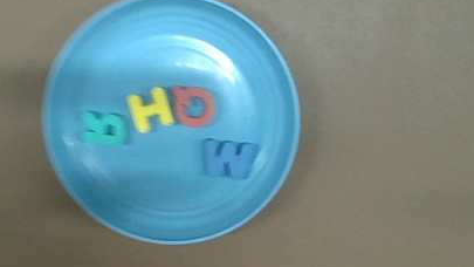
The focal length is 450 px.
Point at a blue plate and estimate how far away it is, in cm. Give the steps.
Position in the image: (171, 115)
Opposite edges: (43, 117), (299, 117)
Span in the image = 299 - 43 = 256 px
Actual span ≈ 19.7 cm
Depth = focal length · actual span / span in the image = 450 · 19.7 / 256 = 34.6 cm
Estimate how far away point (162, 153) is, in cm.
37.5
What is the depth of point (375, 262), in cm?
38.7
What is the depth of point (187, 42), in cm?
35.8
